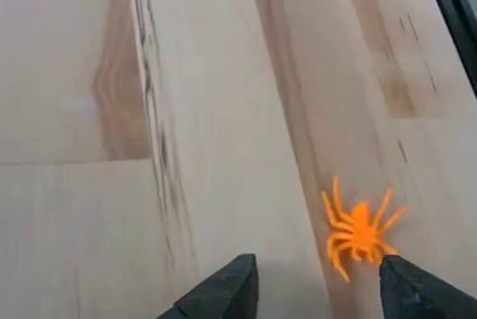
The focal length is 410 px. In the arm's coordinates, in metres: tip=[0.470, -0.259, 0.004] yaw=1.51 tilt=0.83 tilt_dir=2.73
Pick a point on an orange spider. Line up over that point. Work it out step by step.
Orange spider: pixel (359, 232)
Spot straight below the gripper: (309, 283)
Error right in the image ≈ 0.017 m
Error up in the image ≈ 0.017 m
Image right, in the arm's axes = (cos(yaw), sin(yaw)) = (cos(1.51), sin(1.51)) = (0.061, 0.998)
Image up, in the arm's axes = (-sin(yaw), cos(yaw)) = (-0.998, 0.061)
Move = error right × image right + error up × image up = 0.017 × (0.061, 0.998) + 0.017 × (-0.998, 0.061) = (-0.016, 0.018) m
Goal = tip + move = (0.470, -0.259) + (-0.016, 0.018) = (0.454, -0.241) m
Distance to move = √((-0.016)² + 0.018²) = 0.024 m
Lined up before moving (within 0.02 m)? 0.024 ≥ 0.02, so no
